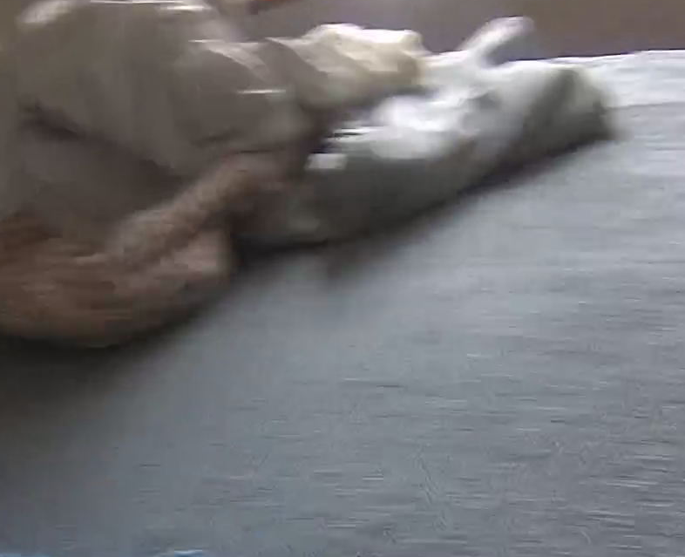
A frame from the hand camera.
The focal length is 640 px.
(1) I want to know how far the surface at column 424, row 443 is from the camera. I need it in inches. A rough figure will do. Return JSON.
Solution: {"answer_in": 9}
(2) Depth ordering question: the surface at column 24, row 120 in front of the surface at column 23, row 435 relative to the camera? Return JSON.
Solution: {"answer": false}
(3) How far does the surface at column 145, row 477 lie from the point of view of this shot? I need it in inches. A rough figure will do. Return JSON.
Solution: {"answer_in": 11}
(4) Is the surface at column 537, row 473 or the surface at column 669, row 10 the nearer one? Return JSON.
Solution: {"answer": "surface at column 537, row 473"}
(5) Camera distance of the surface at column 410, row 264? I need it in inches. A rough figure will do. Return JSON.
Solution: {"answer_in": 14}
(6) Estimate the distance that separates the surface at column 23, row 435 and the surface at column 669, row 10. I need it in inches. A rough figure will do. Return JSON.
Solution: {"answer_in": 55}
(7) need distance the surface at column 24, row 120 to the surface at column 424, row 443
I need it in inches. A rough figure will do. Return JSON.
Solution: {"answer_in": 16}
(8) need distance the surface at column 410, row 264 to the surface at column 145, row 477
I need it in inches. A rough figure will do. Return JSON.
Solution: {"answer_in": 7}
